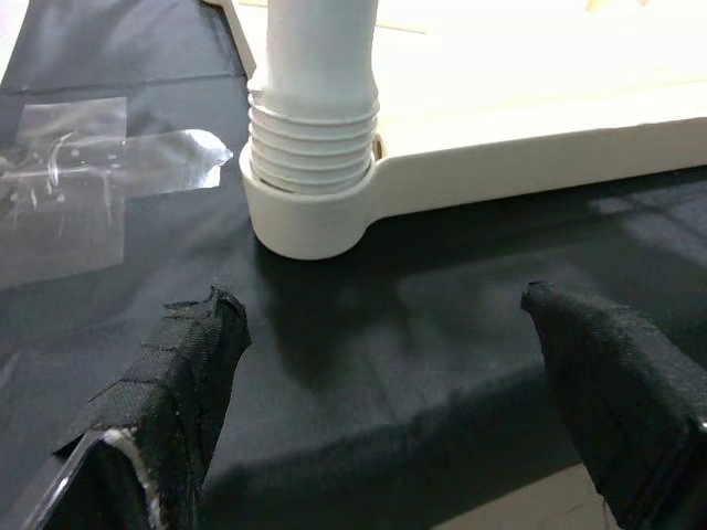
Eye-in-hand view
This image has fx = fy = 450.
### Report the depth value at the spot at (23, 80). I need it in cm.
27.2 cm.

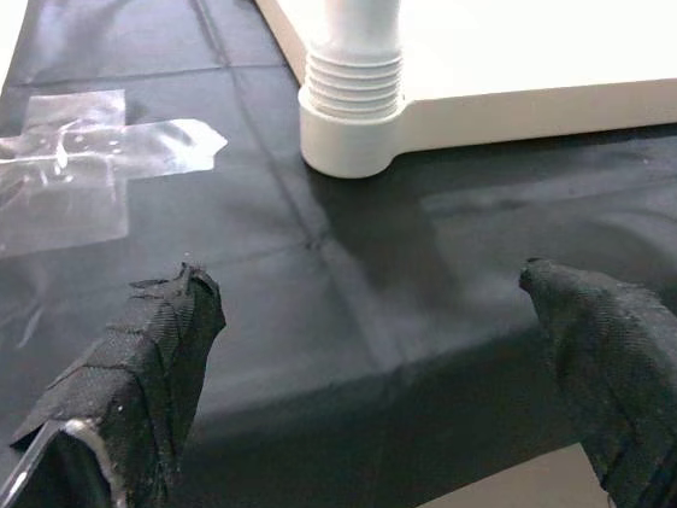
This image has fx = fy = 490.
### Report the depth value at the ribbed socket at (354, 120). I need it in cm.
24.1 cm.

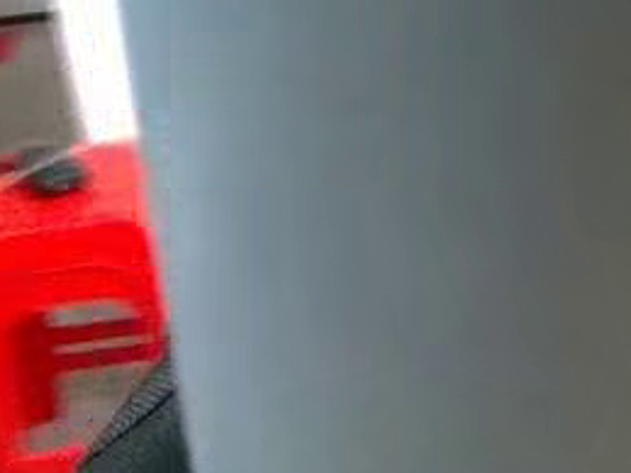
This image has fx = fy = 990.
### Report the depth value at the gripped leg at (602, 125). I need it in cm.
4.1 cm.

